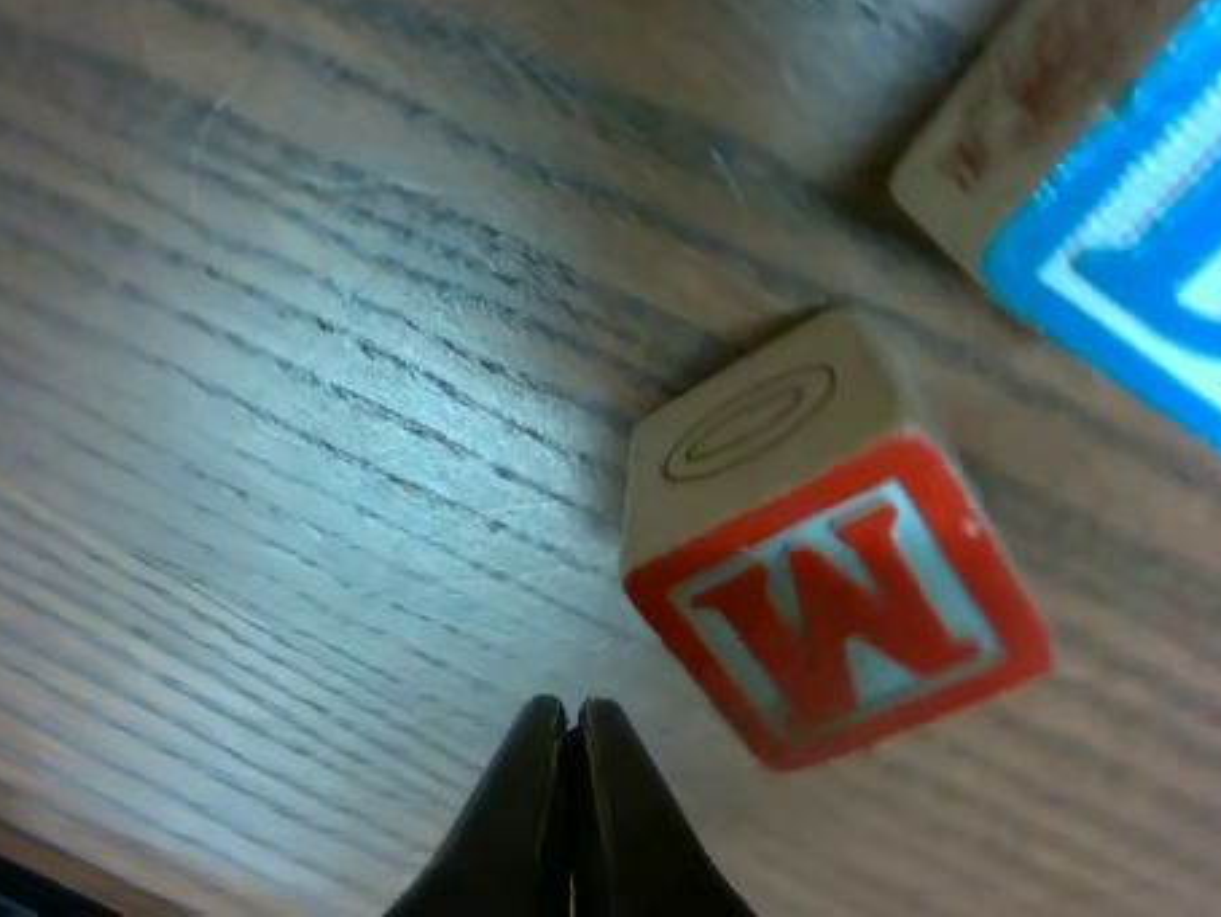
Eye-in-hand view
dist the cream-faced block at pixel <824, 590> to the blue-faced block at pixel <1171, 165>: 42 mm
the cream-faced block at pixel <824, 590> width (real): 30 mm
measured depth of the blue-faced block at pixel <1171, 165>: 59 mm
